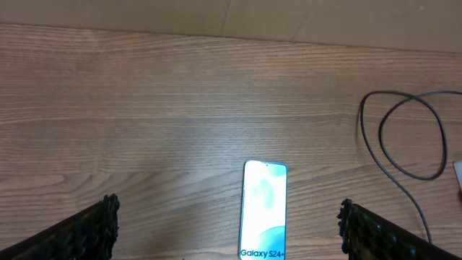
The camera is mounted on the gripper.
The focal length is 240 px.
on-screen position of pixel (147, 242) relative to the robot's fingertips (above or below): below
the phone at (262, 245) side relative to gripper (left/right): right
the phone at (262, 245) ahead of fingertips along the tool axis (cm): 18.4
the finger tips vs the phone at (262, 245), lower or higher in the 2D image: higher
